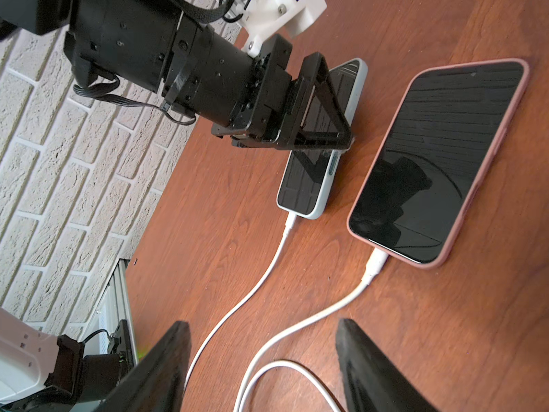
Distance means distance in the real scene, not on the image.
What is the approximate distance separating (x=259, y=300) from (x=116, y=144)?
0.523m

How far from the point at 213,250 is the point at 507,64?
0.350 metres

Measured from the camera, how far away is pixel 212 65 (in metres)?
0.162

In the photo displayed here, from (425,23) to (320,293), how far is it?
0.876 ft

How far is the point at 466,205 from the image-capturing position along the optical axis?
15.9 cm

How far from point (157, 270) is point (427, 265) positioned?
45.9 centimetres

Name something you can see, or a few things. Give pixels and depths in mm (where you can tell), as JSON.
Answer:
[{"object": "cable", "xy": [322, 313]}, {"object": "pink-cased phone", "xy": [439, 160], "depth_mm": 176}]

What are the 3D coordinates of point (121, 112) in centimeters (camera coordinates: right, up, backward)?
(-36.4, 20.7, -53.2)

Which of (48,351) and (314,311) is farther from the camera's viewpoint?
(48,351)

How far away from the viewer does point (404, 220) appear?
179 mm

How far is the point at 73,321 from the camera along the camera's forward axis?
61.9 cm

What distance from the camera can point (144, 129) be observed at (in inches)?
22.36

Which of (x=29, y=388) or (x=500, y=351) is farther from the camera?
(x=29, y=388)

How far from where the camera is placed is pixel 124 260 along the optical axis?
64.2 centimetres

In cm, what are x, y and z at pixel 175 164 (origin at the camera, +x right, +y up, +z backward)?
(-28.0, 10.8, -63.6)

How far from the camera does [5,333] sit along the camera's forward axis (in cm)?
27.9

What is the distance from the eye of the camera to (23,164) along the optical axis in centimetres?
46.1

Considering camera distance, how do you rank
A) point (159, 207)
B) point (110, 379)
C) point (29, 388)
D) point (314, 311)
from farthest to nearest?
point (159, 207), point (110, 379), point (29, 388), point (314, 311)
